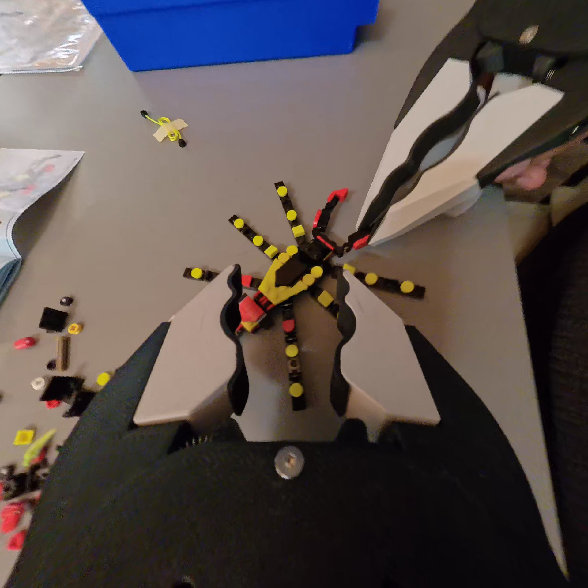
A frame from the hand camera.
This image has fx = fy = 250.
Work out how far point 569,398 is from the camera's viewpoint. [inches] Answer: 5.4 inches.
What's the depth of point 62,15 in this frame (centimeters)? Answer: 35.7 centimeters.
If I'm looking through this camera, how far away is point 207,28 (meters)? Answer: 0.257 meters.
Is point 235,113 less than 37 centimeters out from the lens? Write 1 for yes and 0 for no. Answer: 1
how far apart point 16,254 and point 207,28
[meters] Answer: 0.288 meters.
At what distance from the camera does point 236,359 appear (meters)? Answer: 0.077 meters.
